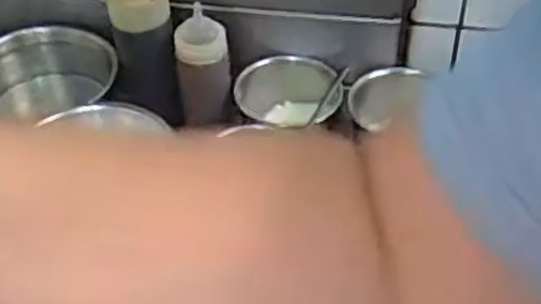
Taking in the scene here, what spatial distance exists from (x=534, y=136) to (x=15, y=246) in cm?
18.1

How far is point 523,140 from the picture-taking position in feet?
0.922

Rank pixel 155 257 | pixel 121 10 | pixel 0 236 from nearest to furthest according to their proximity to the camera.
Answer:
pixel 0 236
pixel 155 257
pixel 121 10

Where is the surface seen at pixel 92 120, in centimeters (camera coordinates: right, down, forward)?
(-19.1, -3.4, 85.1)

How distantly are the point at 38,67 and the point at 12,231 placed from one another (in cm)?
71.8

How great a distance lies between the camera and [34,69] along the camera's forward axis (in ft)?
3.093

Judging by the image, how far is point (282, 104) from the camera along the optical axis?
3.164 ft

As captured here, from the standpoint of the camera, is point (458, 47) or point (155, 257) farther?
point (458, 47)

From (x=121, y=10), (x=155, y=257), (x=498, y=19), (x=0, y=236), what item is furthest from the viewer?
(x=498, y=19)

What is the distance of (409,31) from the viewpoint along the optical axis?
3.051ft

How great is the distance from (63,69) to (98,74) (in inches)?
1.64

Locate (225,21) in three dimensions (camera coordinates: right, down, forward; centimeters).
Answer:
(-5.0, -14.5, 88.7)

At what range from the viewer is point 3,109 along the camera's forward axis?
91.7 centimetres

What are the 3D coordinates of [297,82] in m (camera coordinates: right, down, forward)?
(0.032, -0.083, 0.952)

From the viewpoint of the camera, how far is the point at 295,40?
91.4 cm

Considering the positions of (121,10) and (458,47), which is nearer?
(121,10)

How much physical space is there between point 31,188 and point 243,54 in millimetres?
661

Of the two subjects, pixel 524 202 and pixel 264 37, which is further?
pixel 264 37

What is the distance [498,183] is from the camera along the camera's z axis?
0.943 feet

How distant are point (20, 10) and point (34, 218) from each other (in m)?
0.775

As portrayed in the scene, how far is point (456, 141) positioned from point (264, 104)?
0.669 m

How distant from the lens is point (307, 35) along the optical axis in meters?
0.912

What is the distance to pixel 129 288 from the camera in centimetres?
29.5
